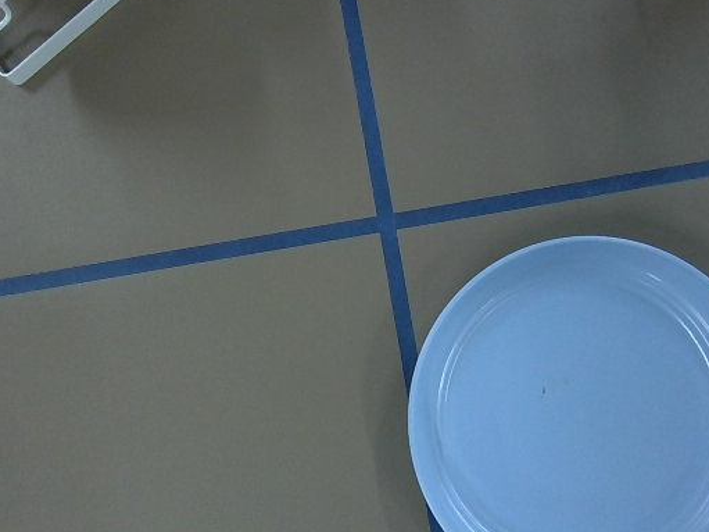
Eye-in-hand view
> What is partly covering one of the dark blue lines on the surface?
The light-blue plate
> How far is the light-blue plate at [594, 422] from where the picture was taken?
Close to 0.370 m.
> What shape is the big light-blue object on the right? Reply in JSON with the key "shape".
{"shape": "round"}
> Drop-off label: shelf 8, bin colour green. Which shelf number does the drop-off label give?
Shelf 8
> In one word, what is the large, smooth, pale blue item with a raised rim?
Plate
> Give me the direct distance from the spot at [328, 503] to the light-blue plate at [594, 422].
The distance is about 0.163 m.
